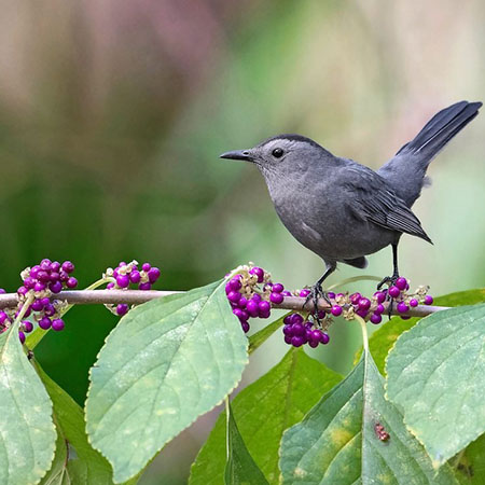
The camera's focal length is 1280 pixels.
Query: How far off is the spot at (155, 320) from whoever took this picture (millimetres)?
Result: 529 mm.
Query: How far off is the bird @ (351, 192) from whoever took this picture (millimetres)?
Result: 888 mm.
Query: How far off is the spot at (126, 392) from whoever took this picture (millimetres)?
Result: 503 mm.
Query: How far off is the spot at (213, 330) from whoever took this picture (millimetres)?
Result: 526 mm.
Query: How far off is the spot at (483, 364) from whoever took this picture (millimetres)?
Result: 501 mm.
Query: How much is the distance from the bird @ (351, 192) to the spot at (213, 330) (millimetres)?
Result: 378 mm.
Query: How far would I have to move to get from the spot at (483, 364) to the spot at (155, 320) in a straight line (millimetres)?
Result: 134 mm.
